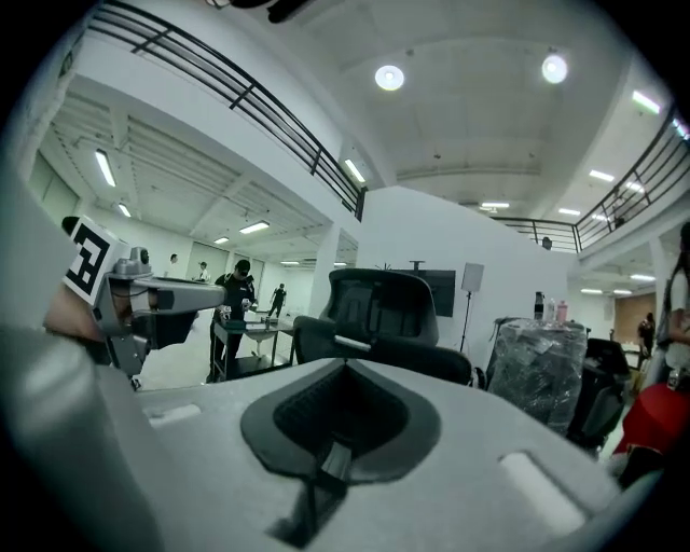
Prompt: Tell me if point [261, 301] is farther away than point [305, 198].
Response: yes

Prompt: What's farther from the viewpoint: point [334, 177] or point [443, 326]? Answer in a sentence.
Response: That would be point [334, 177].

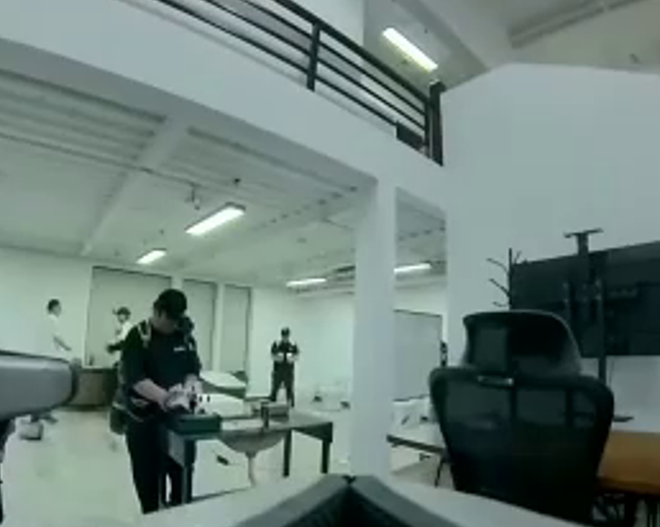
Prompt: Tell me if point [285, 98] is farther away than point [118, 479].
Response: no

Prompt: What's farther from the viewpoint: point [106, 451] or point [98, 8]? Answer in a sentence.
Response: That would be point [106, 451].

